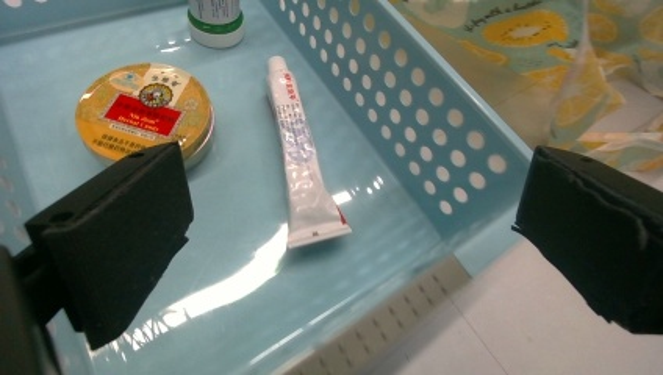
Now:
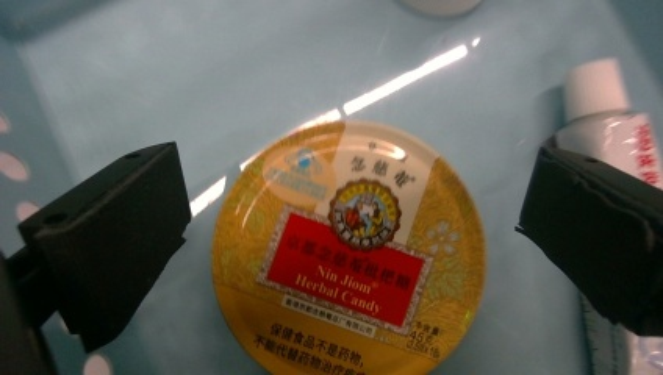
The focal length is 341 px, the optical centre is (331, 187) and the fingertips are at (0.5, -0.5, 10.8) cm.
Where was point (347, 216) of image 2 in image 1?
[147, 96]
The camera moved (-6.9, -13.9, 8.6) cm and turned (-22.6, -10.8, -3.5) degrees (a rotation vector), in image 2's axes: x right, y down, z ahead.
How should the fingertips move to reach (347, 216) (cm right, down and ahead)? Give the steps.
Same point in image 1: (147, 96)
Lens distortion: small
Corrected for the turn = (147, 96) rotated by (22.6, 10.8, 3.5) degrees = (206, -70)
Disparity in y = -70 − 216 = -286 px
Pixels from centre = -70 − 187 = -257 px
Depth = (focal length × move down − pixels from centre × move ahead) ÷ disparity = (341 × (-13.9) − (-257) × 8.6) ÷ (-286) = (-4739.9 − (-2210.2)) ÷ (-286) = -2529.7 ÷ (-286) = 8.8 cm
Right of the camera = (x − centre x) × depth ÷ focal length = (347 − 331) × 8.8 ÷ 341 = 0.4 cm
Down from the camera = (y − centre y) × depth ÷ focal length = (216 − 187) × 8.8 ÷ 341 = 0.7 cm
Offset = (right, down, depth) − fingertips = (0.4, 0.7, 8.8) − (0.5, -0.5, 10.8) = (-0.1, 1.2, -2.0) cm
Would closing now pinch that exact spot? yes
